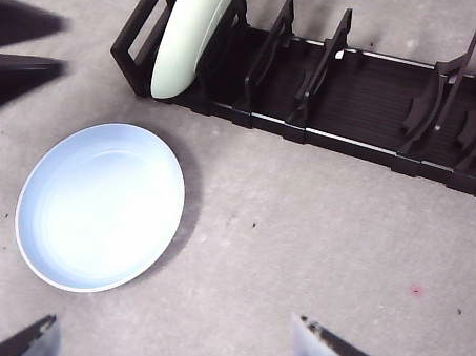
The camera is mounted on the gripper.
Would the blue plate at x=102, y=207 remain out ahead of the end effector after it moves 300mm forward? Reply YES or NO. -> YES
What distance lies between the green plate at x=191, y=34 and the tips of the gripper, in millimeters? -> 351mm
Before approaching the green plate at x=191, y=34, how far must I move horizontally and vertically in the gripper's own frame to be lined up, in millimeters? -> right: 7mm, then up: 87mm
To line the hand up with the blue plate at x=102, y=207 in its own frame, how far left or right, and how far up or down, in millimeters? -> left: 93mm, then down: 92mm
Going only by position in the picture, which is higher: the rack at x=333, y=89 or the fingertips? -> the rack at x=333, y=89
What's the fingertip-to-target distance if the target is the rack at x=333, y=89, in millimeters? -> 438mm
